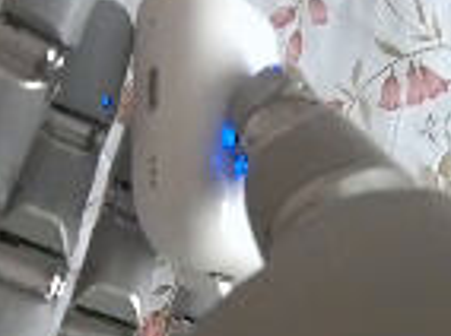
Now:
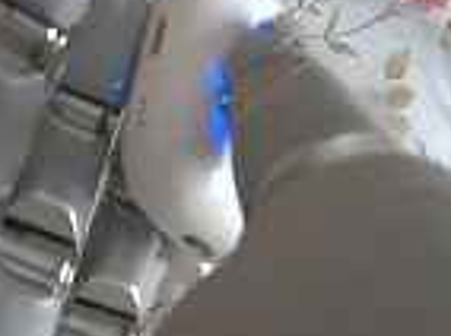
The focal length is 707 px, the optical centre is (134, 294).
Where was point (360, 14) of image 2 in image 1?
out of view
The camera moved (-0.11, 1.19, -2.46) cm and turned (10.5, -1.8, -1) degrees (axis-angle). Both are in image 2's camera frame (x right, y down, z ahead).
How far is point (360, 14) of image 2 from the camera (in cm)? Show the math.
In image 1: out of view, so can't triangulate
Depth by eye ≈ 55.2 cm
